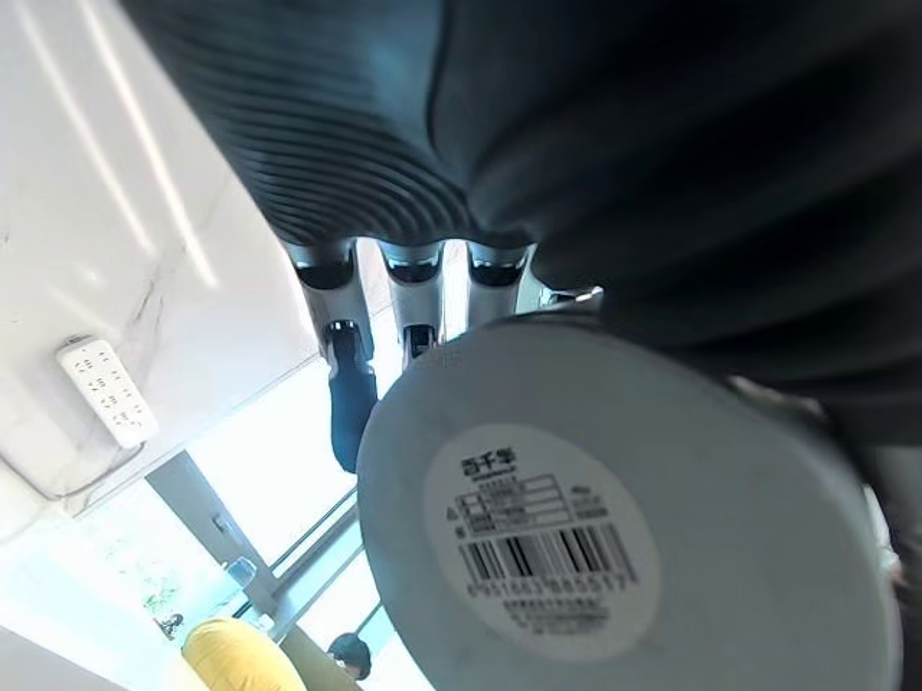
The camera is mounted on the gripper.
Prompt: i wonder if the white barcode label near [540, 524] is wider than 19 mm
Return JSON.
Response: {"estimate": true}

Prompt: Depth of the white barcode label near [540, 524] from the viewer? In millimeters, please. No need to be exact. Return JSON.
Response: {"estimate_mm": 82}

